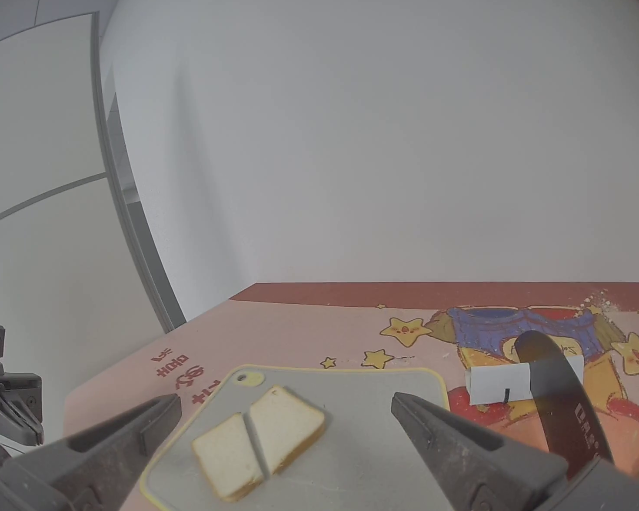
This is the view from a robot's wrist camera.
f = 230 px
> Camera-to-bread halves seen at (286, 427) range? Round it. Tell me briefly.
Around 0.16 metres.
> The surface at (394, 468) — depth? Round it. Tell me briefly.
0.12 metres or so.
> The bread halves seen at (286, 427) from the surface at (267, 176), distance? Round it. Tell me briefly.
Around 0.54 metres.
